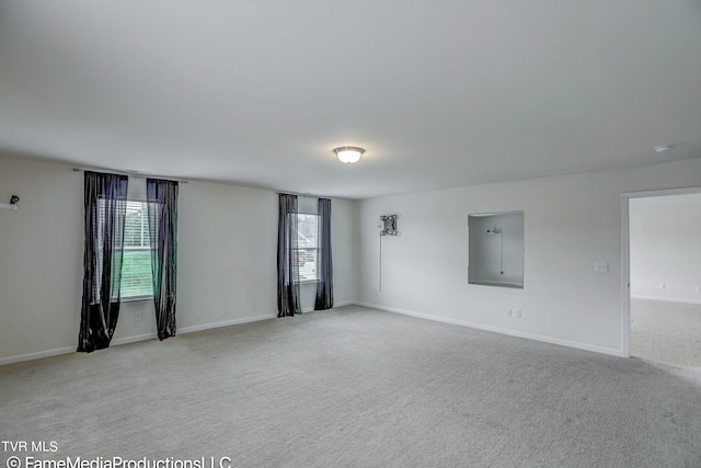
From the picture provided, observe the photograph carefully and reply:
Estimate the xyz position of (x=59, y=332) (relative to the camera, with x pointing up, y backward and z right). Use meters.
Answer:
(-1.19, -4.34, -3.51)

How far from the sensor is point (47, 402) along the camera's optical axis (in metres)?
3.04

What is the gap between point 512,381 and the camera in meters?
3.51

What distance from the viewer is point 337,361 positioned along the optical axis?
4133 mm

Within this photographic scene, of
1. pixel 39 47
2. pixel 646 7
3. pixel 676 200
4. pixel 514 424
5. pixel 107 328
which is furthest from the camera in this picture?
pixel 676 200

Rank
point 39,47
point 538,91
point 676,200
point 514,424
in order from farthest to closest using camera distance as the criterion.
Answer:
point 676,200, point 514,424, point 538,91, point 39,47

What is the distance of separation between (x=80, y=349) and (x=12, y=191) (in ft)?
6.54

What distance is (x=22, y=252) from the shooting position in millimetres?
4121

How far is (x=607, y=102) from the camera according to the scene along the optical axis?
7.94ft

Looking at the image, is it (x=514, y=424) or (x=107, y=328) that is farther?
(x=107, y=328)

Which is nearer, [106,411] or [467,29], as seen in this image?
[467,29]

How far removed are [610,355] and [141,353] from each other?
5.69m

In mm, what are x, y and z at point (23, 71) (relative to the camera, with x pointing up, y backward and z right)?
(906, -2006, -1827)

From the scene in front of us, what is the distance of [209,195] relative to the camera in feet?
18.5

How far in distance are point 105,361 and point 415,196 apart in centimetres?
518

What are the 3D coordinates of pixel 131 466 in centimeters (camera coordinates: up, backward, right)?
(-142, -220, -134)

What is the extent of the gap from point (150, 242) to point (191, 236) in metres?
0.58

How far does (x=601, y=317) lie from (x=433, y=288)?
2.49 m

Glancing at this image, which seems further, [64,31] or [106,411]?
[106,411]

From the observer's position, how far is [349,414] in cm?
286

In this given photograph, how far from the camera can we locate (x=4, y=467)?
7.13 feet

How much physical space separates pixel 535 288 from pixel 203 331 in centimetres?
491

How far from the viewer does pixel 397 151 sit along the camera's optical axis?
3.69 metres
